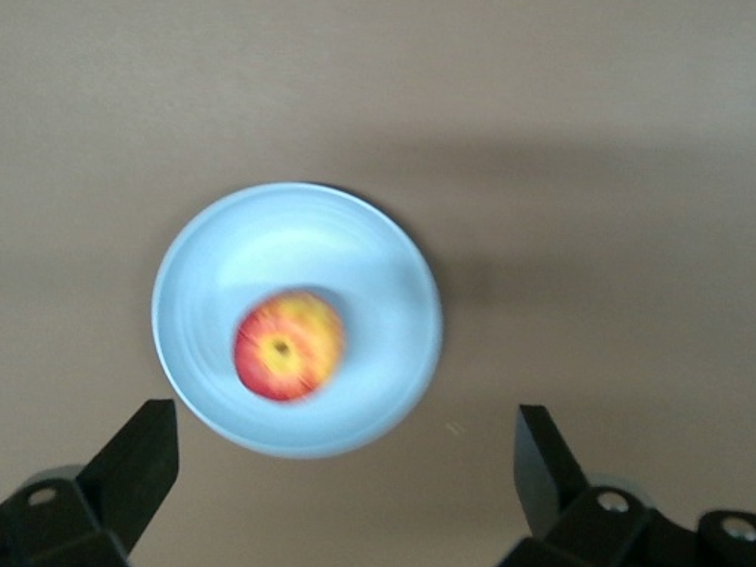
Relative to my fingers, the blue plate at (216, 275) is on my left.
